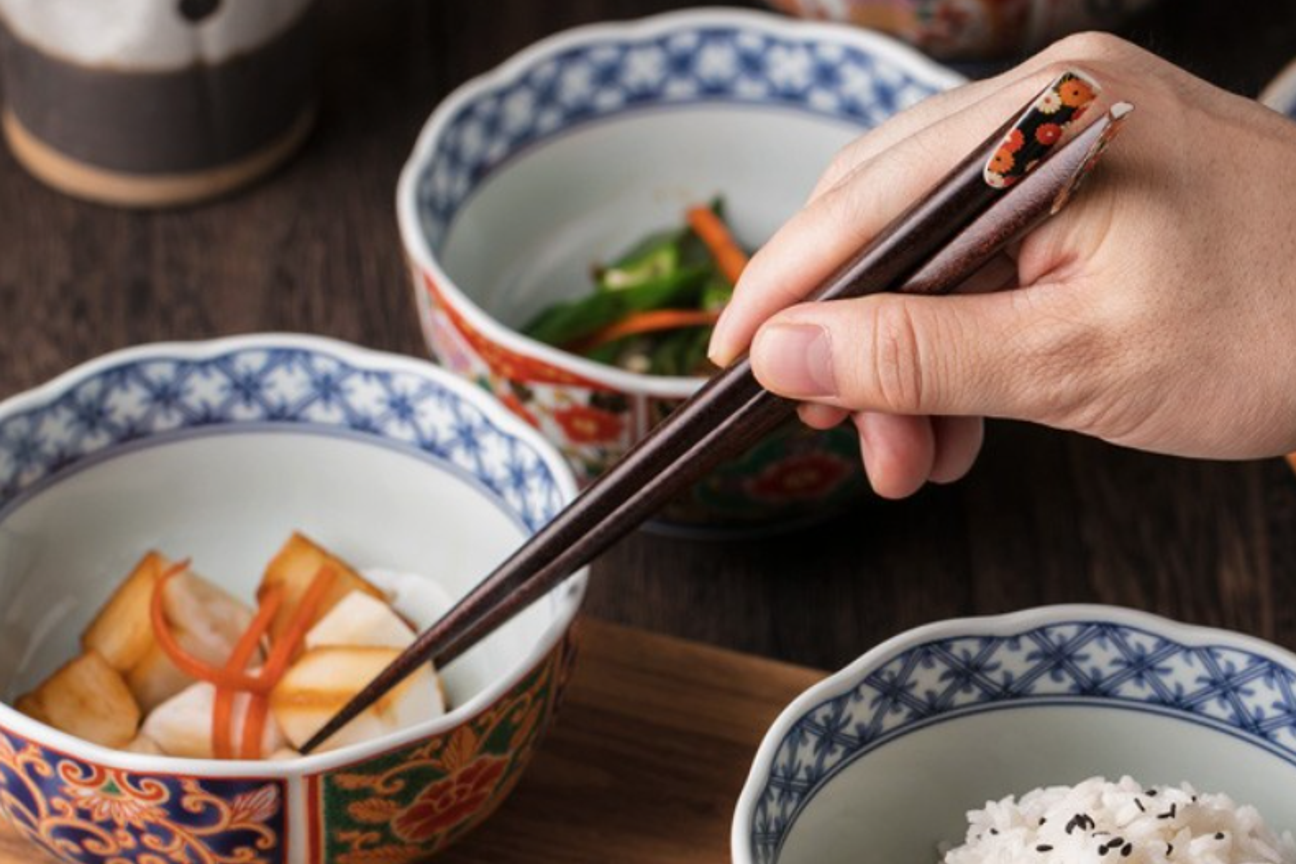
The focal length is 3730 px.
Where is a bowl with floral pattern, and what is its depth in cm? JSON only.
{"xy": [1072, 730], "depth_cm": 68.3}
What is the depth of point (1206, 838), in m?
0.63
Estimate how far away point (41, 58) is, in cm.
87.0
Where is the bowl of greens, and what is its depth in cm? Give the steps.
Pixel: (638, 225)
Endpoints: (545, 432), (742, 13)
Size in pixels = √((742 - 545)² + (432 - 13)²) = 463 px
True size ≈ 10.7 cm
Depth = focal length · true size / size in pixels = 3730 · 10.7 / 463 = 86.2 cm
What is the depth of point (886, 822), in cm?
67.9
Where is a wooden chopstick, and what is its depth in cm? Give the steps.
Pixel: (747, 405)
Endpoints: (307, 746), (1127, 104)
Size in pixels = √((1127 - 307)² + (746 - 104)²) = 1041 px
True size ≈ 17.9 cm
Depth = focal length · true size / size in pixels = 3730 · 17.9 / 1041 = 64.1 cm
